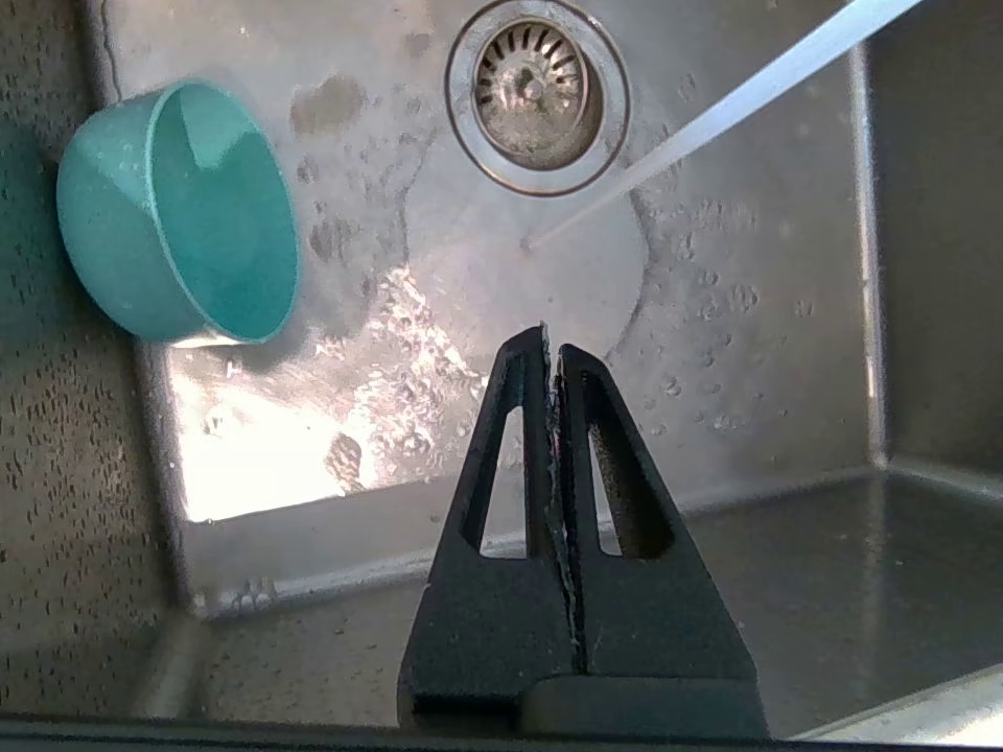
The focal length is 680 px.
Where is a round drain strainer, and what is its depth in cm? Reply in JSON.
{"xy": [536, 96], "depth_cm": 34.0}
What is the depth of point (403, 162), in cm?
33.4
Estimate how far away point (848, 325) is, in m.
0.402
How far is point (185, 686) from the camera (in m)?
0.271
